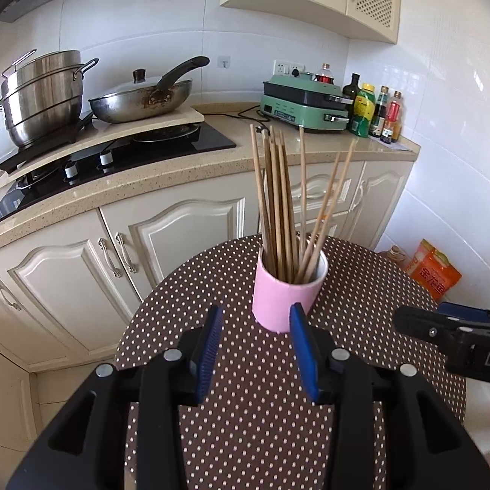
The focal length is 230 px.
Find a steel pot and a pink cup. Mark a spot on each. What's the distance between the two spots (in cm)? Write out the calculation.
Steel pot: at (142, 99), depth ≈ 41.8 cm
Pink cup: at (274, 296), depth ≈ 25.3 cm
Offset across the image ≈ 50.3 cm
Depth offset = 41.8 − 25.3 = 16.5 cm
Distance = √(offset across the image² + depth offset²) = √(50.3² + 16.5²) = 52.9 cm
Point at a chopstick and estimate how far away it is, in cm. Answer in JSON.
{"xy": [265, 232], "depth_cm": 26.2}
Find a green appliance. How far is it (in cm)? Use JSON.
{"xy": [299, 101], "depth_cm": 64.2}
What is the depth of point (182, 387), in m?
0.066
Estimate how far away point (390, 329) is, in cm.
31.0
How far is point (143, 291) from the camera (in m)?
0.642
